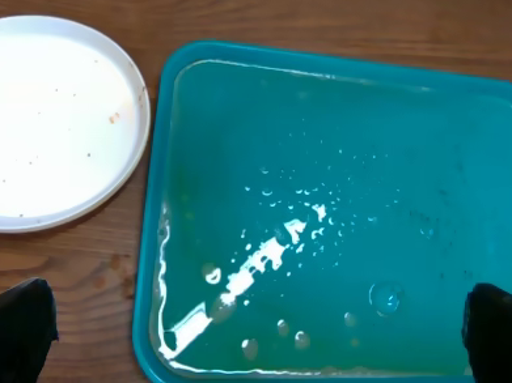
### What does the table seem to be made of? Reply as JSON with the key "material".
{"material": "wood"}

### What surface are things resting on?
A brown wood-grain tabletop

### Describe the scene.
A teal tray with rounded corners holds what looks like a shallow layer of clear liquid, with droplets or bubbles and a bright reflection. To its left is part of a round white plate with a few crumbs on it. Two dark gripper fingers show at the lower left and right edges.

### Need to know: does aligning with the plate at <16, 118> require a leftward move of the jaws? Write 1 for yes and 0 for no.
1

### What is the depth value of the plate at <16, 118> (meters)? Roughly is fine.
About 0.35 meters.

